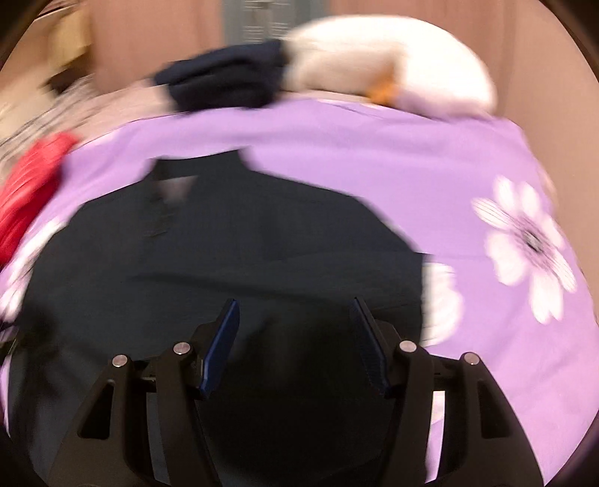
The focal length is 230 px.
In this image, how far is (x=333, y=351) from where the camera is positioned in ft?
0.443

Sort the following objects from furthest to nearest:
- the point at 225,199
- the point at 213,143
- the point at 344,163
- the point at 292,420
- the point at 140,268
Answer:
1. the point at 213,143
2. the point at 344,163
3. the point at 225,199
4. the point at 140,268
5. the point at 292,420

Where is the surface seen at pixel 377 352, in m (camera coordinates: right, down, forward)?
(0.029, 0.039, 0.073)

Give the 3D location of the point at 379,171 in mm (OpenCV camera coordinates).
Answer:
(121, -106, 314)

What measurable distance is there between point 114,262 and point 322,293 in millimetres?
239

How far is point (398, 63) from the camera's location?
30.4cm

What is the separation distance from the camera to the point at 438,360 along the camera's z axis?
0.067 meters

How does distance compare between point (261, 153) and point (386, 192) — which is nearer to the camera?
point (386, 192)

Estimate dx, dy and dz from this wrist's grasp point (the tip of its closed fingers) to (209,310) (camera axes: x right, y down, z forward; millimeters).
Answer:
(-71, 17, 40)

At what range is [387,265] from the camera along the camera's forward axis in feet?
0.613

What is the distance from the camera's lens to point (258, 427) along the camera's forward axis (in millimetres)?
104

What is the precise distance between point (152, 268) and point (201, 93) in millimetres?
344

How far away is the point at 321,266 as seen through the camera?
0.187m

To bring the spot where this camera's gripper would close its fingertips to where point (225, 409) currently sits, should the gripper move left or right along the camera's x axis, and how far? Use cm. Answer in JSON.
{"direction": "left", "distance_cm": 4.5}

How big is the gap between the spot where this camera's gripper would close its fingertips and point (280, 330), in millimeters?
32

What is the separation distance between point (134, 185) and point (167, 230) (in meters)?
0.151

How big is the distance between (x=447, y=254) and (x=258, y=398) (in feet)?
0.754

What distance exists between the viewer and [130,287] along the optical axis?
186mm

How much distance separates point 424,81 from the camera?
29.7cm

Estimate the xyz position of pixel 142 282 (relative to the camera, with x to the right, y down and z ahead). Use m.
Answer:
(-0.154, 0.039, 0.191)

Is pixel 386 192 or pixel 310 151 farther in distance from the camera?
pixel 310 151

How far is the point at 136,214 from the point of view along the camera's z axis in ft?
0.859

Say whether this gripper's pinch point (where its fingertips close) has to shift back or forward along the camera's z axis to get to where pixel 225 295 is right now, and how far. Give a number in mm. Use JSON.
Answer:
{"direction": "forward", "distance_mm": 48}

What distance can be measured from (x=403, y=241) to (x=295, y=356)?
14.6 cm

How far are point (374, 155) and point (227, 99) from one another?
11.41 inches

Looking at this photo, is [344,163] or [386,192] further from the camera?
[344,163]

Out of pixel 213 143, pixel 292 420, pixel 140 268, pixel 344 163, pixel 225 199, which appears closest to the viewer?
pixel 292 420
